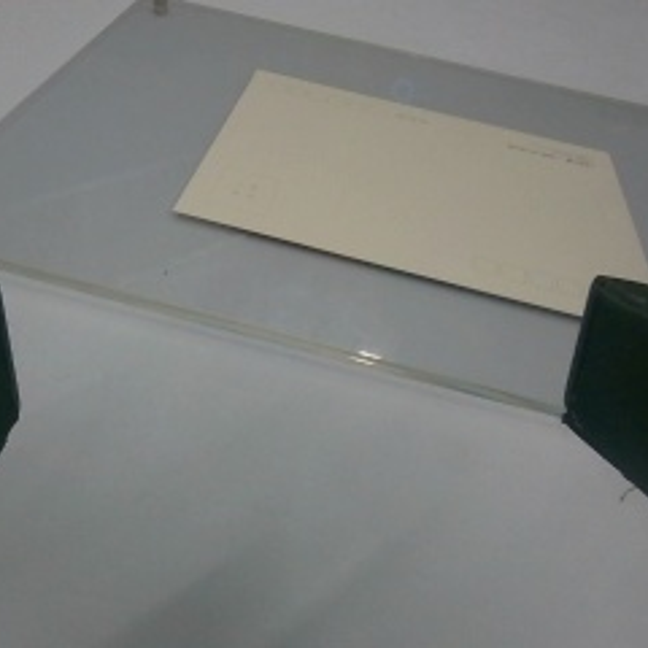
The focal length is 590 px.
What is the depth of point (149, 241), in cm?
20.7
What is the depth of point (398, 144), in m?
0.275
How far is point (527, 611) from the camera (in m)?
0.136
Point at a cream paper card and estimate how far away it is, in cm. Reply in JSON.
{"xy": [457, 201], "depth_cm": 24.8}
